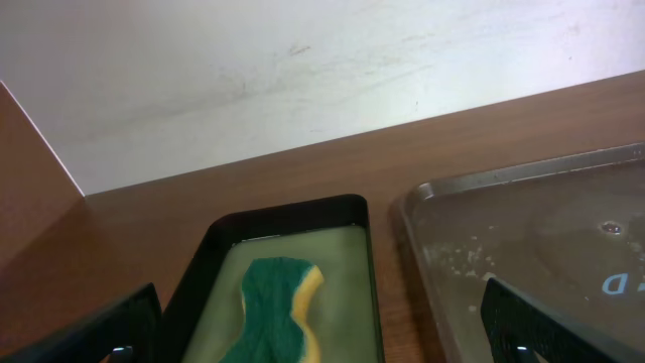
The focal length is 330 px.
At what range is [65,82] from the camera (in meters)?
0.58

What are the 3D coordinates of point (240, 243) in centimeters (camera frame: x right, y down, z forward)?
(-10.5, 7.6, 40.7)

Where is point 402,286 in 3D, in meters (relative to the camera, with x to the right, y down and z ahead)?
(0.071, 0.096, 0.299)

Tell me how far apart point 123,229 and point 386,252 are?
0.43m

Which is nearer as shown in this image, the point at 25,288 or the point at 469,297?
the point at 469,297

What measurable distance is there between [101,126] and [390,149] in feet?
1.79

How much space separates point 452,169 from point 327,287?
0.800ft

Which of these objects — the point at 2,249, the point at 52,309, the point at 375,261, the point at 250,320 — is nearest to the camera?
the point at 250,320

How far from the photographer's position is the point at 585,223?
311 millimetres

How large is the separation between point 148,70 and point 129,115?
10.1cm

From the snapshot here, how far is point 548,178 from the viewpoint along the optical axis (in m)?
0.38

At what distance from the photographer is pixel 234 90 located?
1.923 feet

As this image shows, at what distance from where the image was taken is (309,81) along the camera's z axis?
1.893 feet

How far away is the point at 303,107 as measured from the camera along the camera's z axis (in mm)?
600

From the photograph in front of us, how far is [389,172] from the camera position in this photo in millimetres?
477

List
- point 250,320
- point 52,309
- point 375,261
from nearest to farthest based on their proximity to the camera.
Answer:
point 250,320
point 375,261
point 52,309

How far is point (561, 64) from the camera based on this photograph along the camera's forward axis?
1.830ft

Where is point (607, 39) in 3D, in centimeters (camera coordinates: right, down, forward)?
(46.8, -23.6, 53.7)

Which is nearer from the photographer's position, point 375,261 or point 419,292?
point 419,292

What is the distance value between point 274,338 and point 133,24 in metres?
0.55

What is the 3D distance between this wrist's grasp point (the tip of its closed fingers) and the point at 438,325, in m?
0.20

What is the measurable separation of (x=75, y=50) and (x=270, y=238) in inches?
19.26

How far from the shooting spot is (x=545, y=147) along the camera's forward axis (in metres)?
0.44

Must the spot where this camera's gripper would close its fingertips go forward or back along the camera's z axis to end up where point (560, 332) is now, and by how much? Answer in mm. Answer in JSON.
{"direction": "back", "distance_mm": 30}

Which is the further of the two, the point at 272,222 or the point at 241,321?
the point at 272,222

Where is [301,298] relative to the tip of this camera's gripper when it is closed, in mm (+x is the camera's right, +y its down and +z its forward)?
(-19, 68, 189)

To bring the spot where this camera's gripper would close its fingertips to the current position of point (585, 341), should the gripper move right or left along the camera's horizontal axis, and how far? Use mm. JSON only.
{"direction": "right", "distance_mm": 49}
